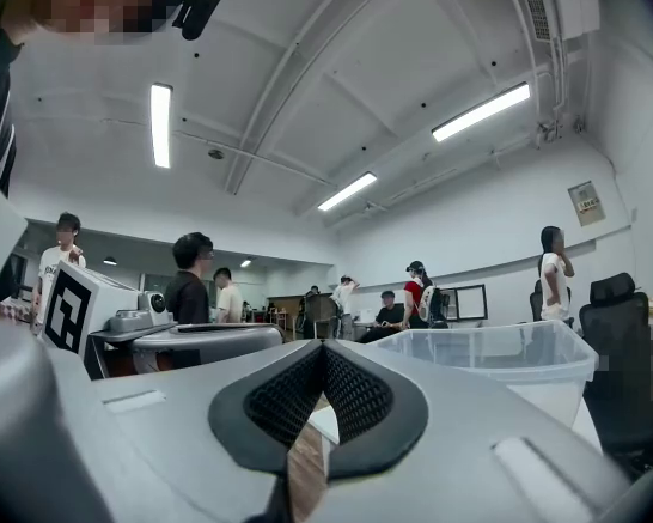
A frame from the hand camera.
What's the distance to the spot at pixel [474, 195] from the camera position, in metres?

approx. 2.34 metres

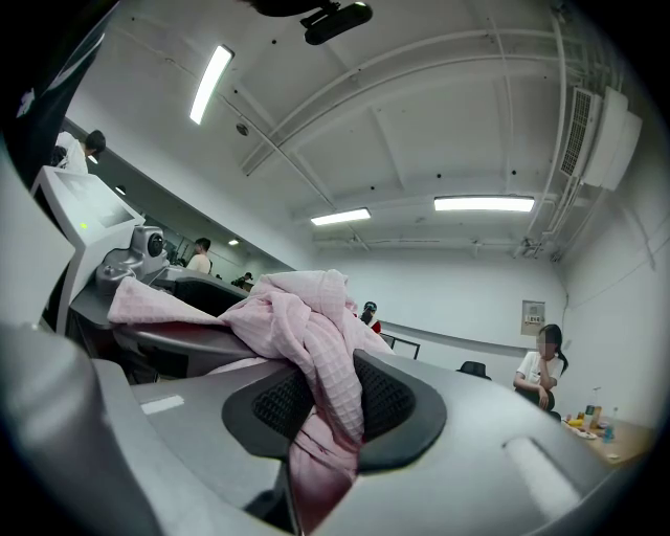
What's the distance to the spot at pixel [243, 193] from the camera position, in metres?

approx. 2.87 metres

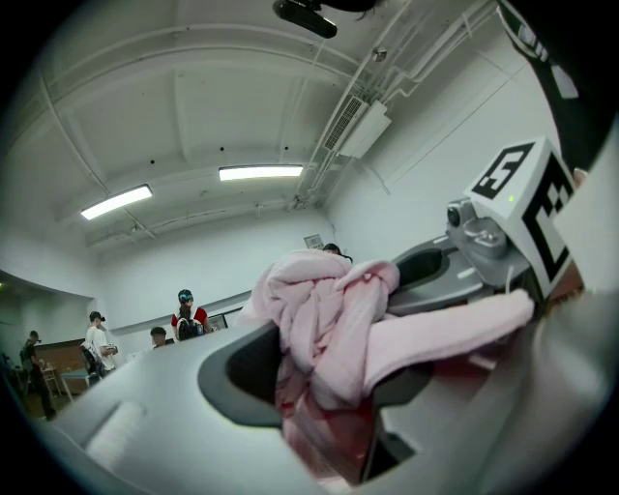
What's the distance to the spot at pixel [409, 211] from the camera position, in metres?

approx. 2.05 metres

